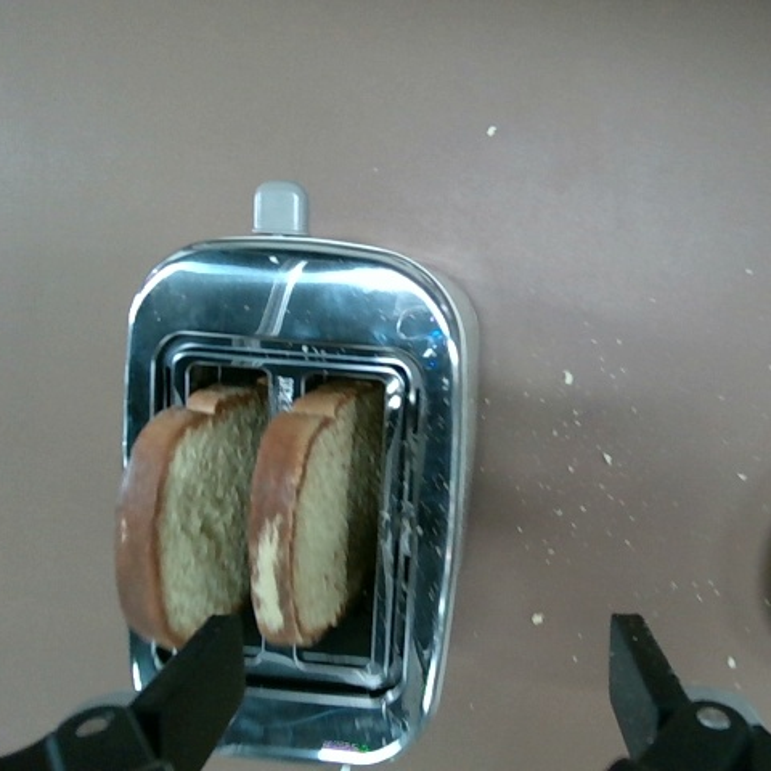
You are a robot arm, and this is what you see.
Relative to where the jaws point in the wrist view, the bread slice at (182,509) is 0.9cm up.
Relative to where the jaws point in the wrist view, the toaster is 9.0cm up.
In the photo, the toaster is found to the left of the gripper.
For alignment with the bread slice at (182,509), the direction of travel is left.
In the gripper's forward direction, the gap from the tips to the bread slice at (182,509) measures 8.2cm.
